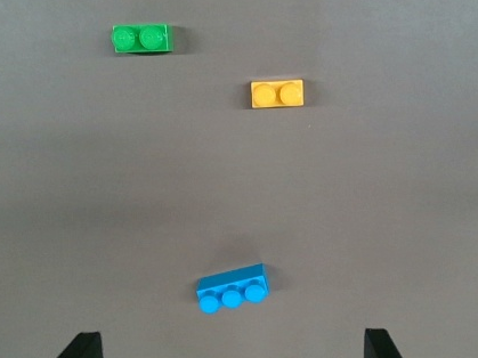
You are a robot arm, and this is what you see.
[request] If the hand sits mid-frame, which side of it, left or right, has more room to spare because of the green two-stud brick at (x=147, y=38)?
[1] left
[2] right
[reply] 2
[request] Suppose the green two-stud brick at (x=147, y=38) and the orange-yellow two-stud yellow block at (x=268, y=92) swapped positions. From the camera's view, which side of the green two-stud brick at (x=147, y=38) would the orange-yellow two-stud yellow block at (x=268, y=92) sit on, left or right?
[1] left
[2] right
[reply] 1
